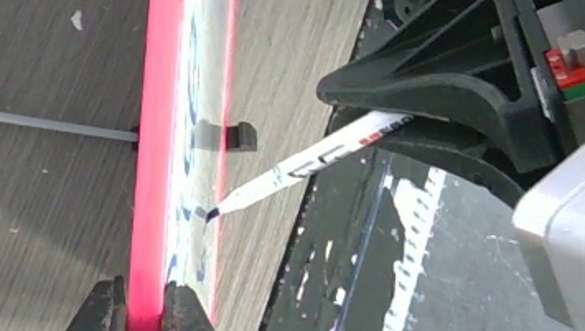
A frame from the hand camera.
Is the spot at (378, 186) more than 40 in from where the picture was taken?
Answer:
nope
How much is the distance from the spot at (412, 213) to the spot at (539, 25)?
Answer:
The distance is about 13.3 in.
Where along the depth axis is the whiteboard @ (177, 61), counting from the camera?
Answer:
It's roughly 4.9 in from the lens.
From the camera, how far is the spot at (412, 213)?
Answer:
It's 22.1 in away.
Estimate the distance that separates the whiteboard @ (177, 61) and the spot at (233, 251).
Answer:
Around 12.4 in.
